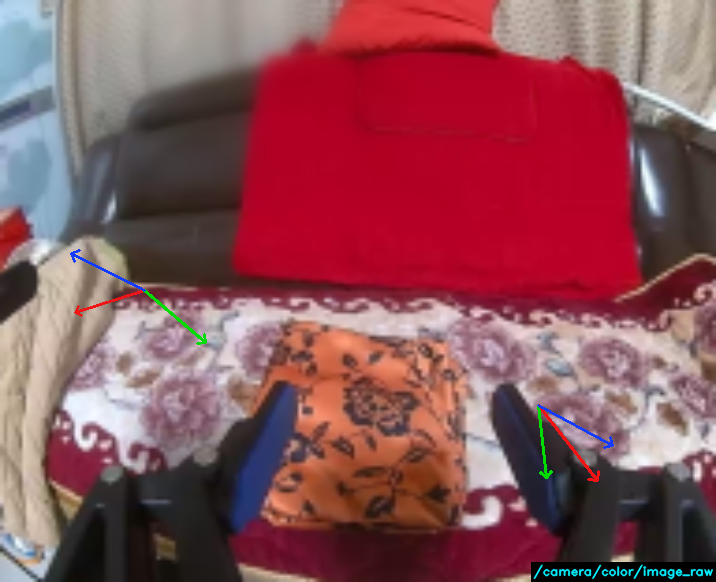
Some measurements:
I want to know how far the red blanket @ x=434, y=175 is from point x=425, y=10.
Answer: roughly 451 millimetres
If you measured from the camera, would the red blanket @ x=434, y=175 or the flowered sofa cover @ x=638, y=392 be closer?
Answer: the flowered sofa cover
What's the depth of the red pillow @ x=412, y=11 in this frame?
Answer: roughly 627 millimetres
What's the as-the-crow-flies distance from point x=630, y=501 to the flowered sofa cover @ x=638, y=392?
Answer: roughly 465 millimetres
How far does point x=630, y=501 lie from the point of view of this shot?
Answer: roughly 54 millimetres
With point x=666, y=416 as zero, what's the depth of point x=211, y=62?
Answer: roughly 475 millimetres
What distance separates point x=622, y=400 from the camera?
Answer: roughly 360 millimetres
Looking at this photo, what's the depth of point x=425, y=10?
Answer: roughly 628 millimetres
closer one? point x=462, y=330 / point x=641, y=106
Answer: point x=462, y=330
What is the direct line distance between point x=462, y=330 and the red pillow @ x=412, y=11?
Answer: roughly 736 millimetres
